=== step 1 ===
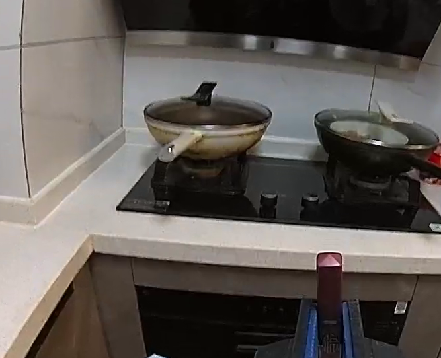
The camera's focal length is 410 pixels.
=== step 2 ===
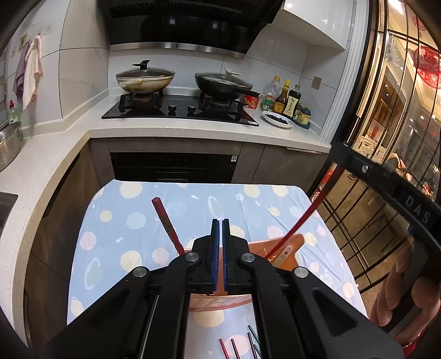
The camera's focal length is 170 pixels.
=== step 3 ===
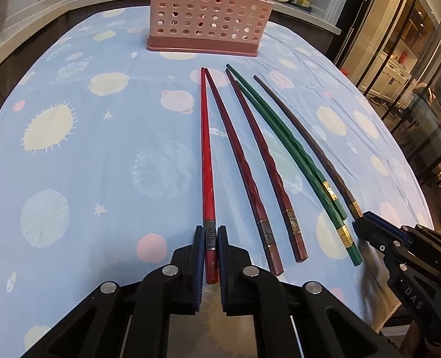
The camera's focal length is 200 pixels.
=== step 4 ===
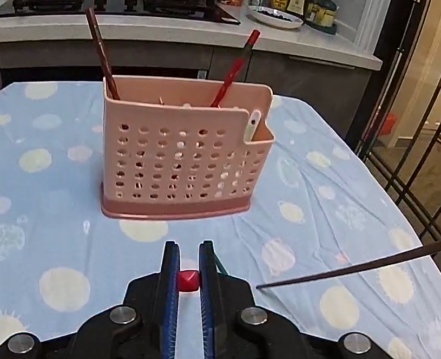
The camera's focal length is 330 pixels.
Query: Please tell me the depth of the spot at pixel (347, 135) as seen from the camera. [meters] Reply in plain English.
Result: Roughly 1.309 meters from the viewpoint.
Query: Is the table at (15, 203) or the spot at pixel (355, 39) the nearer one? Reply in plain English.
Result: The table at (15, 203).
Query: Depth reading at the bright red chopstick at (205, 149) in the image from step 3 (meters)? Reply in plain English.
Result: About 0.163 meters from the camera.
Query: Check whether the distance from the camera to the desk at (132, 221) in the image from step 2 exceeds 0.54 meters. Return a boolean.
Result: false
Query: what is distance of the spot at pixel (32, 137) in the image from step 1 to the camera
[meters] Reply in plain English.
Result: Roughly 0.788 meters.
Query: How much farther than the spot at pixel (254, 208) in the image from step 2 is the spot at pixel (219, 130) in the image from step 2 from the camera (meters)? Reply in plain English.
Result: Estimated 0.214 meters.
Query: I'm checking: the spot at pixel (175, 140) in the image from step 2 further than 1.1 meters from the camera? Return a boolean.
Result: false
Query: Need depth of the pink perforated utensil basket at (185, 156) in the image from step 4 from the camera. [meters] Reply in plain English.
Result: It's roughly 0.335 meters from the lens.
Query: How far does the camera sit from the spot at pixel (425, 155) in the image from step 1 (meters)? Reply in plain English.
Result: The depth is 0.866 meters.
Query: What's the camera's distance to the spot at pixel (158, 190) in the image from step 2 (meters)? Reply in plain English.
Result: 0.420 meters, roughly.
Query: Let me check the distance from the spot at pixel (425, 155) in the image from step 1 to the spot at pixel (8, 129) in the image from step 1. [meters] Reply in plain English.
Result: I'd say 0.927 meters.
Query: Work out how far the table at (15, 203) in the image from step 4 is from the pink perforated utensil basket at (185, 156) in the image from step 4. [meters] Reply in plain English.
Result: Roughly 0.211 meters.
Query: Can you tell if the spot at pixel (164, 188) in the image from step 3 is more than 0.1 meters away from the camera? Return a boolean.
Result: true
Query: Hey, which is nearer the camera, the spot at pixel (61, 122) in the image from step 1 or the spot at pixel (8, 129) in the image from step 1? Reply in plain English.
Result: That's the spot at pixel (8, 129) in the image from step 1.
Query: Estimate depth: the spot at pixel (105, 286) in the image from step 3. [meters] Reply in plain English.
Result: 0.061 meters, roughly.
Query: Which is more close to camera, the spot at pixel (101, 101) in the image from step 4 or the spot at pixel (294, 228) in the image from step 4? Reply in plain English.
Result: The spot at pixel (294, 228) in the image from step 4, it seems.
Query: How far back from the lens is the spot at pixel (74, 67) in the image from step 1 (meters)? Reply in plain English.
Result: Looks like 0.929 meters.
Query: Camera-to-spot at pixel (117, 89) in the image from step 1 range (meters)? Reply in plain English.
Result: 1.257 meters.
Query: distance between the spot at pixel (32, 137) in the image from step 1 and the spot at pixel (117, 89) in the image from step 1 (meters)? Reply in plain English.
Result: Roughly 0.511 meters.
